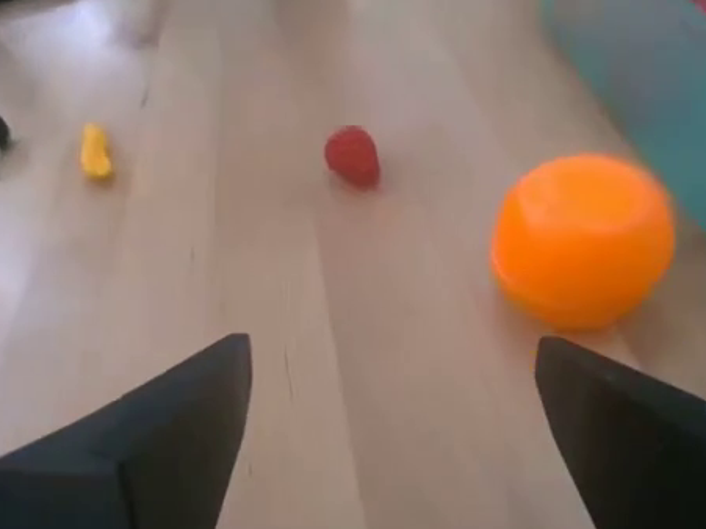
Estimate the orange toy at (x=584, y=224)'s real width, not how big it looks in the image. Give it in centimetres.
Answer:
5.2
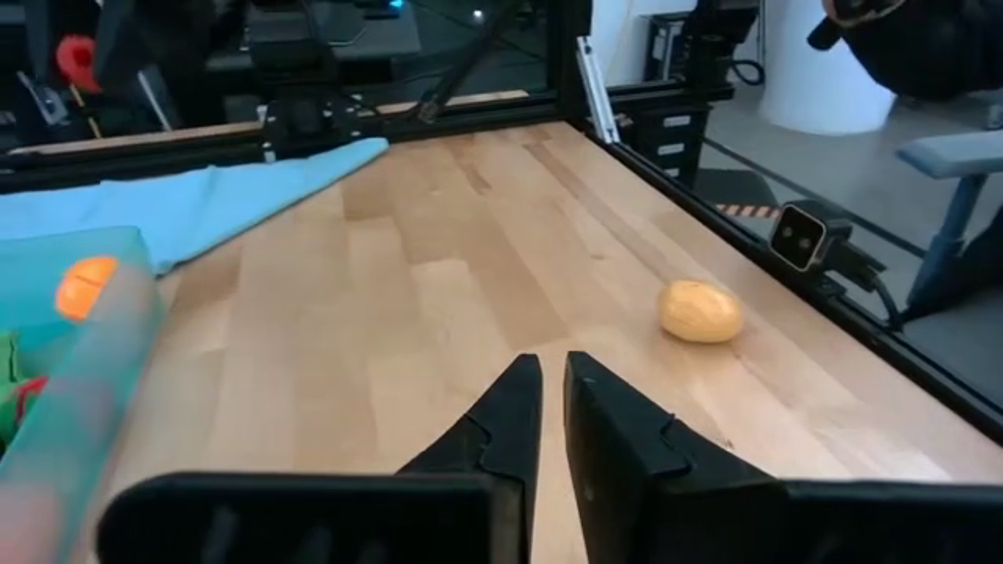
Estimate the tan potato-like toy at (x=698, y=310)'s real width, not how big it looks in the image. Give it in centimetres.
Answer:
5.2
